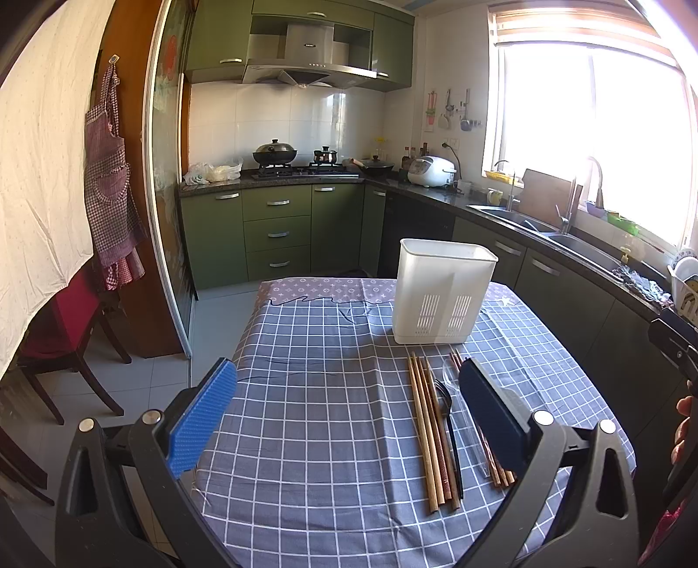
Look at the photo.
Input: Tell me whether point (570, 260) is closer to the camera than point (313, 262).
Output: Yep
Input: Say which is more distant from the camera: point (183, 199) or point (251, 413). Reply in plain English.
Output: I'd go with point (183, 199).
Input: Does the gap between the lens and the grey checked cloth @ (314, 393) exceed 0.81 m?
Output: Nope
